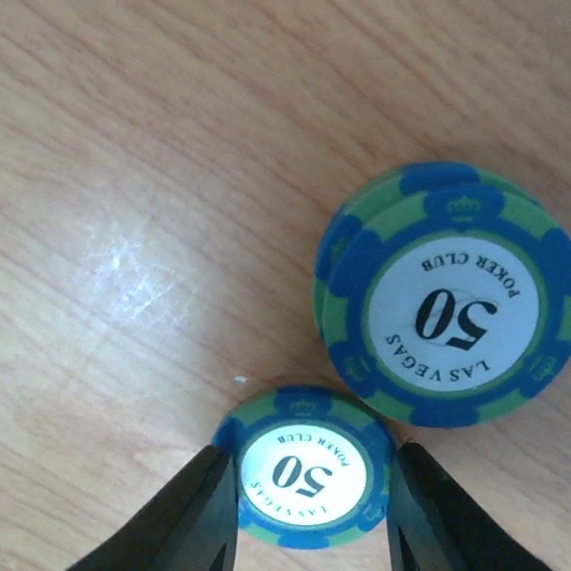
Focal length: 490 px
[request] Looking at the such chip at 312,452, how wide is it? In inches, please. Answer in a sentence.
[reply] The estimated width of the such chip at 312,452 is 1.3 in.
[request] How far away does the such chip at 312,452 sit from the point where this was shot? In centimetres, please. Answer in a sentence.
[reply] The z-distance from the camera to the such chip at 312,452 is 9.3 cm.
